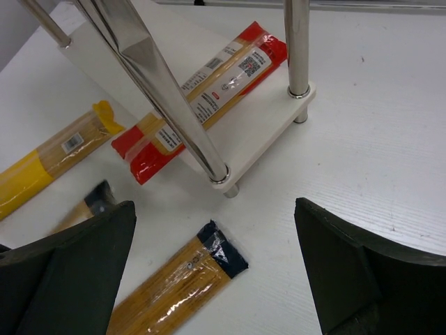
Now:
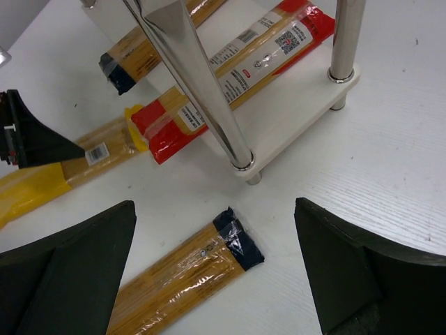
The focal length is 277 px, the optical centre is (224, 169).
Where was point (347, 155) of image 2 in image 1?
[314, 162]
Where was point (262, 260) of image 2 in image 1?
[246, 267]
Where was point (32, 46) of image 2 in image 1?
[8, 86]
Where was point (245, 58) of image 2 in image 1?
[213, 83]
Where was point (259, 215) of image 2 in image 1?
[240, 225]
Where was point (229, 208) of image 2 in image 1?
[211, 220]
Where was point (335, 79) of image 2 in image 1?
[295, 95]
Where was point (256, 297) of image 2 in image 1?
[244, 303]
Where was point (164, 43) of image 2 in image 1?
[139, 72]
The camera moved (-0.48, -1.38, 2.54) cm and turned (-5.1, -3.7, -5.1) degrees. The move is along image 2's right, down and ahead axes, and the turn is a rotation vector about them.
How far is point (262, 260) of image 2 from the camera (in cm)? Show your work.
Match in image 1: (246, 267)
Lens distortion: small
Without the rotation = (246, 267) rotated by (5.1, 3.7, 5.1) degrees = (256, 243)
Parallax in y = 243 − 260 = -17 px
Pixels from centre = 243 − 169 = 74 px
Depth = (focal length × move down − pixels from centre × move ahead) ÷ parallax = (277 × (-1.38) − 74 × 2.54) ÷ (-17) = (-382.26 − 187.96) ÷ (-17) = -570.22 ÷ (-17) = 33.5 cm
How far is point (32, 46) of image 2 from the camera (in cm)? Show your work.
Match in image 1: (8, 86)
Lens distortion: small
Without the rotation = (8, 86) rotated by (5.1, 3.7, 5.1) degrees = (38, 45)
Parallax in x = 38 − 32 = 6 px, too small to triangulate
Depth by eye ≈ 64.7 cm
